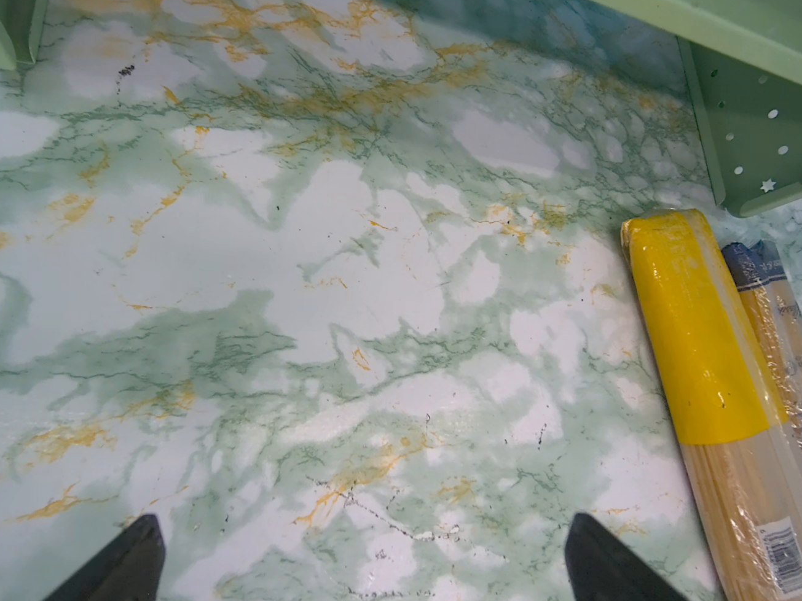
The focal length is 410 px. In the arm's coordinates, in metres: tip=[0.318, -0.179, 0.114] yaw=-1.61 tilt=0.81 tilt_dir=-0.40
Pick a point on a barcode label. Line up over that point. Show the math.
Barcode label: pixel (789, 572)
Spot straight below the gripper: (277, 481)
Error right in the picture: about 0.294 m
Error up in the picture: about -0.058 m
Picture right, in the arm's axes = (cos(yaw), sin(yaw)) = (cos(-1.61), sin(-1.61)) = (-0.039, -0.999)
Picture up, in the arm's axes = (-sin(yaw), cos(yaw)) = (0.999, -0.039)
Move = error right * picture right + error up * picture up = 0.294 * (-0.039, -0.999) + (-0.058) * (0.999, -0.039) = (-0.069, -0.291) m
Goal = tip + move = (0.318, -0.179) + (-0.069, -0.291) = (0.249, -0.470) m
Length of the move = sqrt((-0.069)^2 + (-0.291)^2) = 0.299 m
Lined up to begin with (within 0.02 m)? 0.299 >= 0.02, so no
